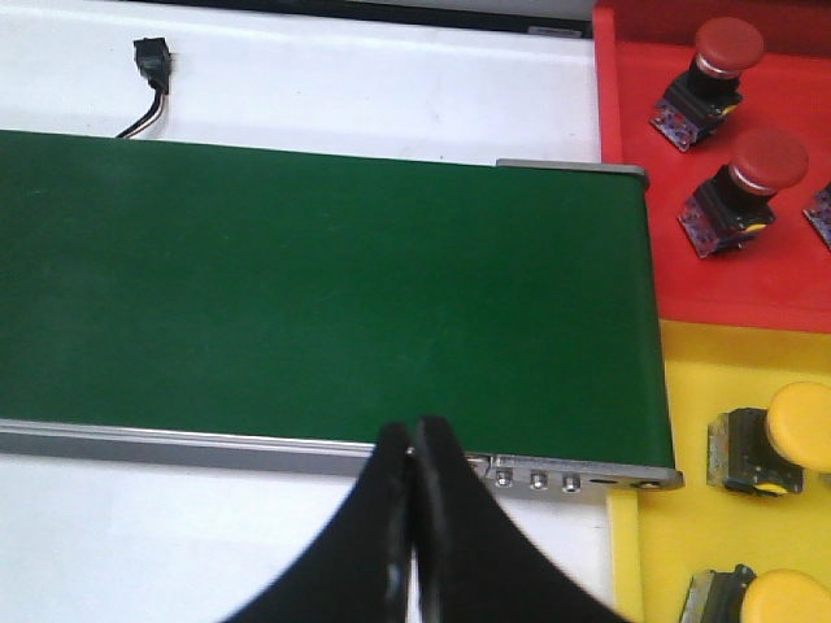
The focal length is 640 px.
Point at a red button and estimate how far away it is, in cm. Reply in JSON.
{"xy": [731, 44], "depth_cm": 35.9}
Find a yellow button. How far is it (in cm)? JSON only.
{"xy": [800, 405], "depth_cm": 26.8}
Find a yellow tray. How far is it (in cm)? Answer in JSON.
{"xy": [699, 526], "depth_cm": 31.9}
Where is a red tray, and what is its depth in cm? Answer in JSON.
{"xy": [771, 284], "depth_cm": 37.8}
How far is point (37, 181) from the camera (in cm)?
31.9
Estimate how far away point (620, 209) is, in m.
0.319
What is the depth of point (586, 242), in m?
0.311
